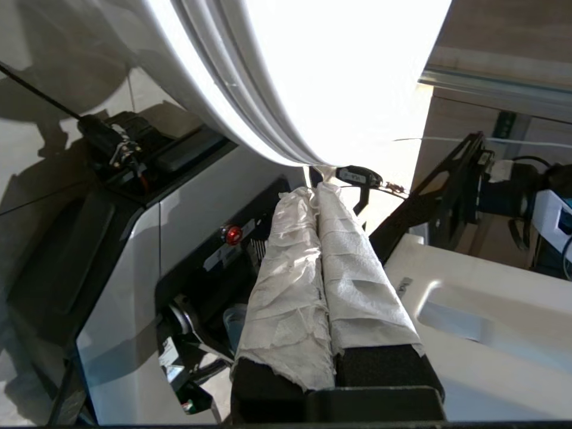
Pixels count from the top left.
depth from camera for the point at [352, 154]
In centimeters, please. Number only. 26.9
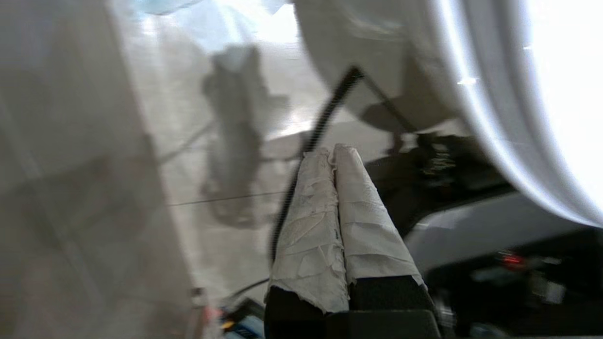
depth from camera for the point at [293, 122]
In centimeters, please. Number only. 59.3
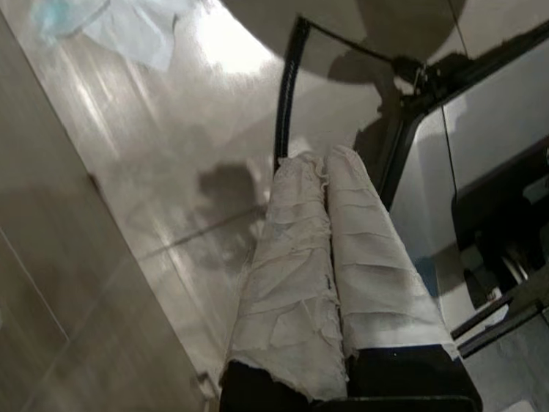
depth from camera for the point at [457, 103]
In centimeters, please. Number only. 48.5
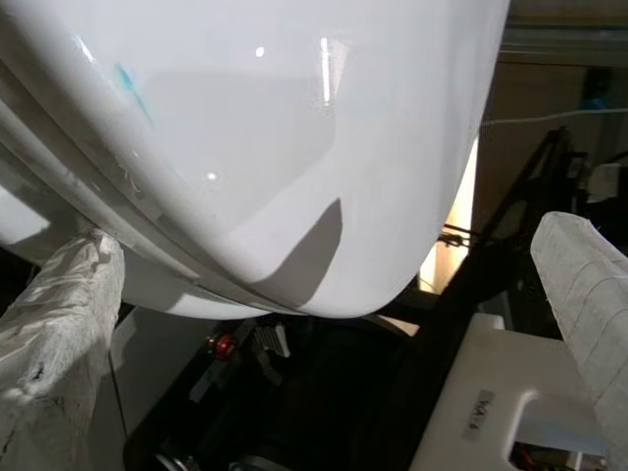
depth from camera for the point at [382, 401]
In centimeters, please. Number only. 39.7
